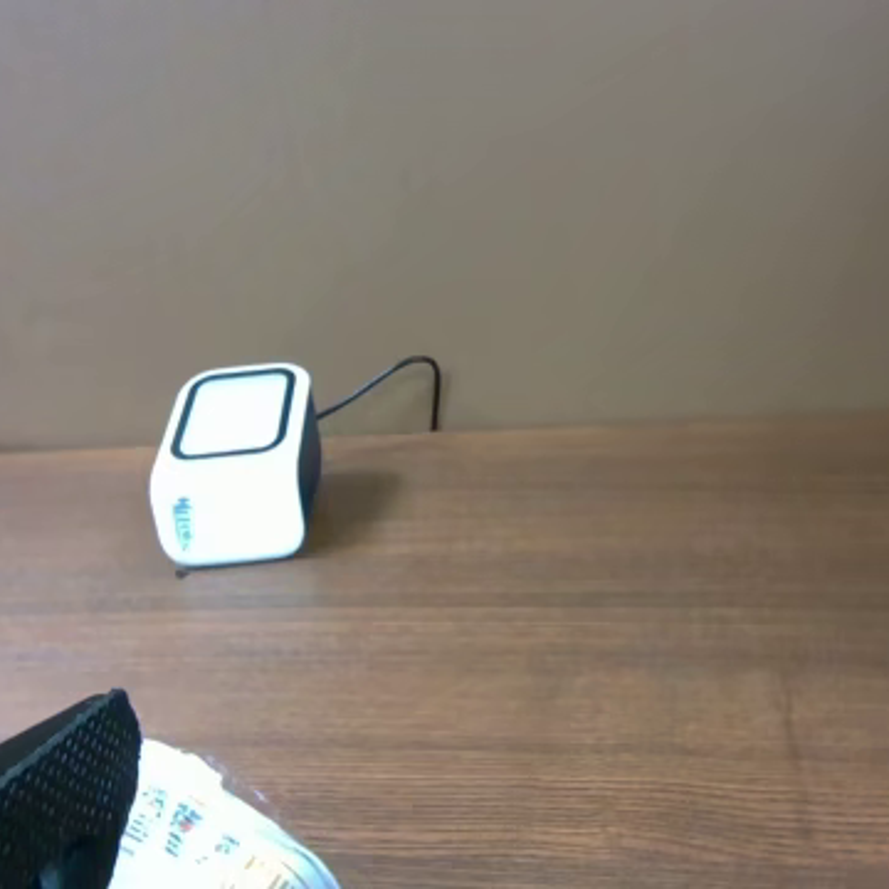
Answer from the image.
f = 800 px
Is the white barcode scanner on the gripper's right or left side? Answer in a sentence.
For the white barcode scanner, it's left.
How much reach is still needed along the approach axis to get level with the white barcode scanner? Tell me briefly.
Estimated 13.7 inches.
